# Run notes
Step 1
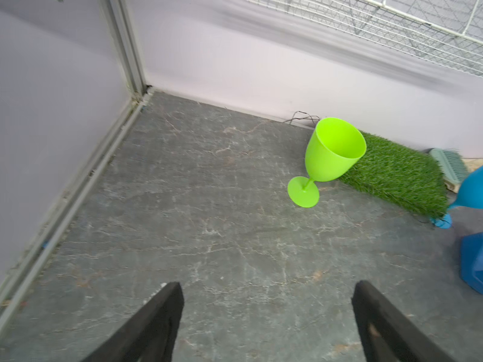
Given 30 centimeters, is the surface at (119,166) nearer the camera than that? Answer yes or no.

no

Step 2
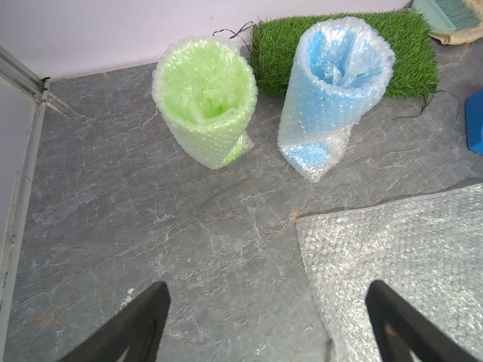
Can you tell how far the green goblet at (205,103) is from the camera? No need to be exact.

22 centimeters

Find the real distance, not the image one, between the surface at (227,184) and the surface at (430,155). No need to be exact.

35 centimeters

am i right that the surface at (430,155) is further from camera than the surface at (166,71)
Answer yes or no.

yes

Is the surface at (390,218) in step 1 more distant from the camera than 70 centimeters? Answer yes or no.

no

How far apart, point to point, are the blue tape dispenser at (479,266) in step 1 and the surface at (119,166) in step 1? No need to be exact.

75 centimeters

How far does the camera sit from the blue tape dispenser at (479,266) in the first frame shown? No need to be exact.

37 centimeters

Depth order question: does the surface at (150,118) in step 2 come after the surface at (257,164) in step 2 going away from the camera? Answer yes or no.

yes

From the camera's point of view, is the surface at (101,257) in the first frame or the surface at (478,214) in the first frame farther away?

the surface at (478,214) in the first frame

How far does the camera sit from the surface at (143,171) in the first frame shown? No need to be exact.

42 centimeters

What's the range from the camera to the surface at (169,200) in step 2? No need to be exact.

34 centimeters

